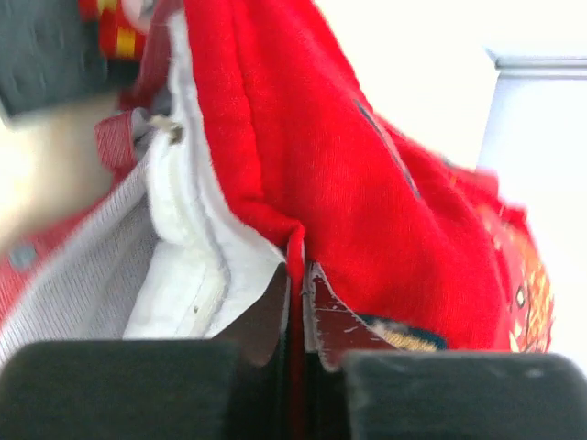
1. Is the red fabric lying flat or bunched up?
Bunched up
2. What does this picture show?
A close-up of a gripper with dark fingers at a bunched piece of bright red fabric, with white and grey material beside it.
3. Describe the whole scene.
Bright red cloth fills much of the middle, with white and grey material to its left and a patterned red area at the right. A gripper's dark fingers come in from the bottom edge. The background is pale, with a blurry dark grey object at the upper left next to something red and yellow.
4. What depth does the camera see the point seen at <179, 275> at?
0.169 m or so.
